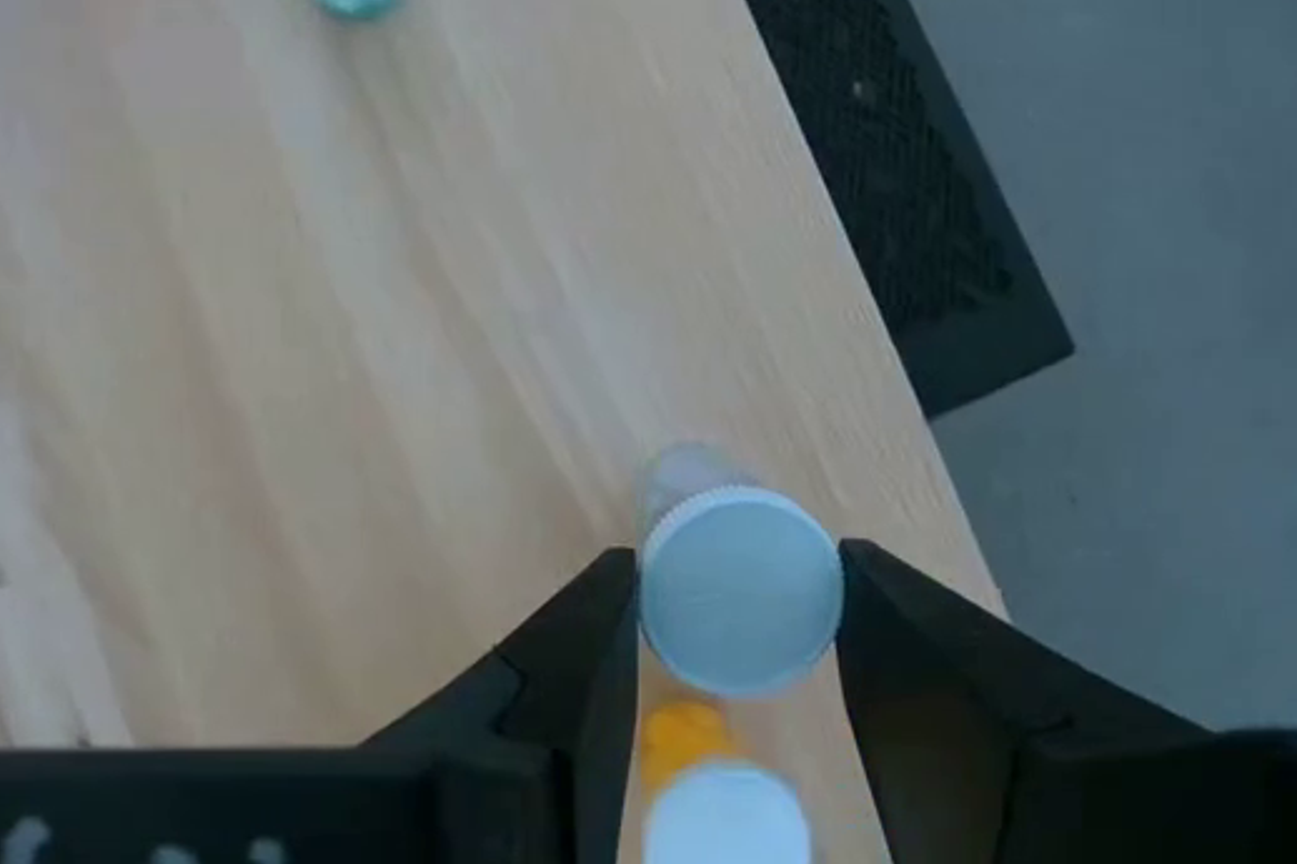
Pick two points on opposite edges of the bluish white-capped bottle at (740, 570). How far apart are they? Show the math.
Physical size ≈ 2.5 cm
Edge pixels: (639, 570), (840, 570)
Apparent size = 840 − 639 = 201 px
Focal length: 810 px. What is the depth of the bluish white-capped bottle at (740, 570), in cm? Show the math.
Distance from the camera = focal length × physical size ÷ apparent size = 810 × 2.5 ÷ 201 = 10.1 cm
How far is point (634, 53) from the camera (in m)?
0.20
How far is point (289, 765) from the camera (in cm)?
3.5
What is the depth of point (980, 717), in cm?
6.6
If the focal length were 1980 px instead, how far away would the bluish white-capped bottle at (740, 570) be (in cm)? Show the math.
Distance from the camera = focal length × physical size ÷ apparent size = 1980 × 2.5 ÷ 201 = 24.6 cm
